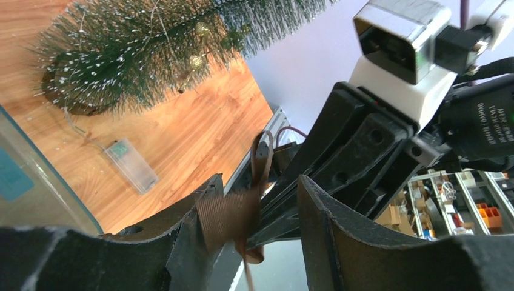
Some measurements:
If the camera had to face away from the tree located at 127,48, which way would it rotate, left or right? Right
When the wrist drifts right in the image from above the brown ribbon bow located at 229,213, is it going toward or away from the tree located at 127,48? Away from
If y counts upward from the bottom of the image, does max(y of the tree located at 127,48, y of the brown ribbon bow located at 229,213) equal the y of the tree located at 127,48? Yes
